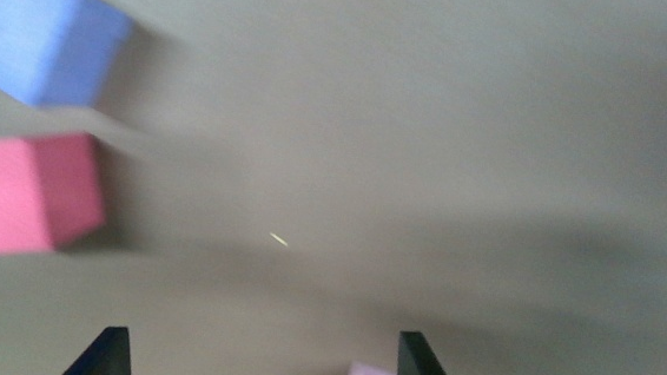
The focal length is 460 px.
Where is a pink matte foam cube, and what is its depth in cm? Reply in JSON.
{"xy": [11, 195], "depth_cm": 24.0}
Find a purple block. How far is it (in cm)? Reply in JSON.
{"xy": [21, 28], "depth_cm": 22.2}
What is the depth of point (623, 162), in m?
0.266
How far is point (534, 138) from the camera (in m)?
0.268
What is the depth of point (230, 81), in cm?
27.7
